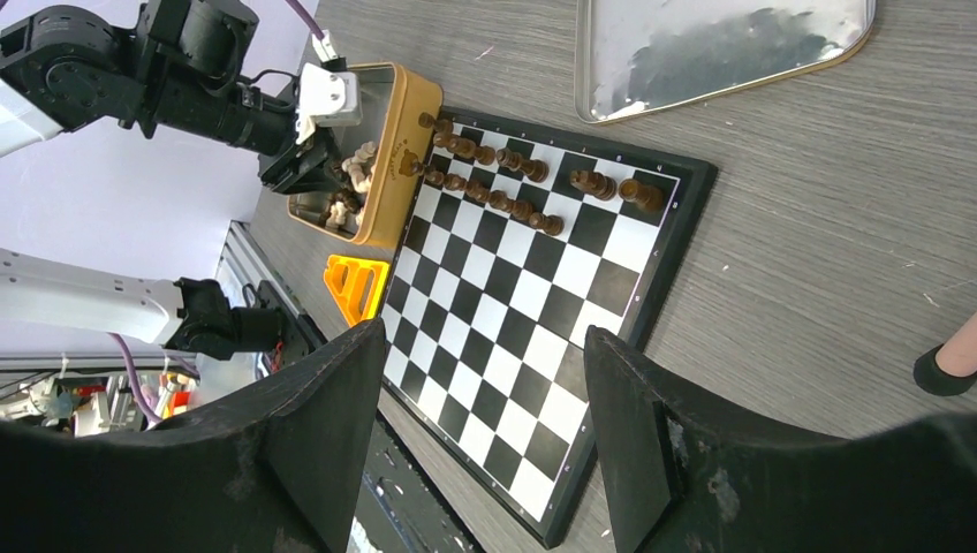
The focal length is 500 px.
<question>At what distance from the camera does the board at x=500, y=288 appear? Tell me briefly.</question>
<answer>406 mm or so.</answer>
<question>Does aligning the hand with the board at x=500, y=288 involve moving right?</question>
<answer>Yep.</answer>
